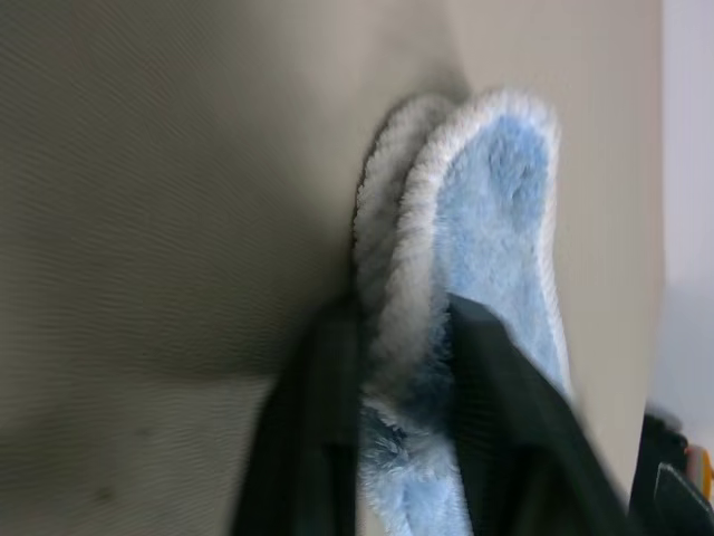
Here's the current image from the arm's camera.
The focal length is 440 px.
Is the spot at pixel 383,519 nearer the camera than the spot at pixel 254,158 is? Answer yes or no.
=> No
If you measured straight from the spot at pixel 414,17 to the spot at pixel 174,471 with a ruler, what would you get? [centimeters]
=> 11.0 cm
Estimate, in the real 3D scene, the distance from the spot at pixel 227,398 to the spot at pixel 254,158. [centimeters]
=> 4.2 cm
